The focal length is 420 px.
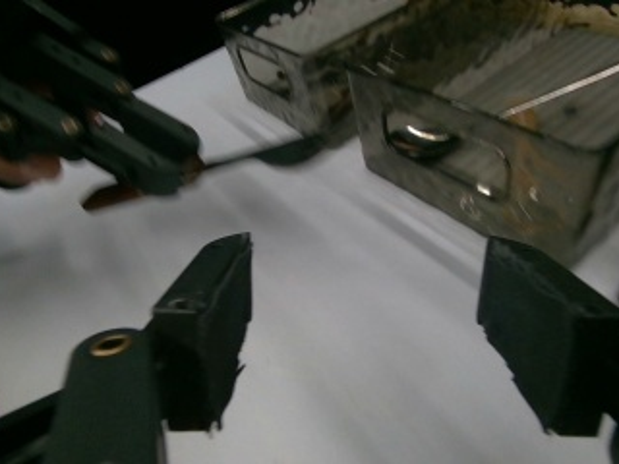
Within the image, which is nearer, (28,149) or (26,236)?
(28,149)

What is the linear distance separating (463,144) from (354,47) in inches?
3.88

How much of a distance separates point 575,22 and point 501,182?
0.719 feet

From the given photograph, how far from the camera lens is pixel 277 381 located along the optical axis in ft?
0.664

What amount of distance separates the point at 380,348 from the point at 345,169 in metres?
0.143

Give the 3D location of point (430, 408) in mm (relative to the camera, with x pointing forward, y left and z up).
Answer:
(175, -51, -75)

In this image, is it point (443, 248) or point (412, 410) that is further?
point (443, 248)

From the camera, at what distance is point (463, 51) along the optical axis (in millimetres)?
311

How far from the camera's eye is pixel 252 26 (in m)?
0.393

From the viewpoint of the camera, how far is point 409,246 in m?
0.237

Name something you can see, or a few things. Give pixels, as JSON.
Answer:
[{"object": "fork", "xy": [254, 153]}]

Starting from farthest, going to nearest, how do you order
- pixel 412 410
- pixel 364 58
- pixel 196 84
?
1. pixel 196 84
2. pixel 364 58
3. pixel 412 410

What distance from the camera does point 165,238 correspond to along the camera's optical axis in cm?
30.0

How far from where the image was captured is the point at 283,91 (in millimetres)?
337

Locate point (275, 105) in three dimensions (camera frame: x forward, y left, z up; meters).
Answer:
(0.360, 0.029, 0.108)

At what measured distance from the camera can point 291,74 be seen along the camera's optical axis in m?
0.295

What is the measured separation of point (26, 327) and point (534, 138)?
12.10 inches

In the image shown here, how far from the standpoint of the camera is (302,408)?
190 millimetres
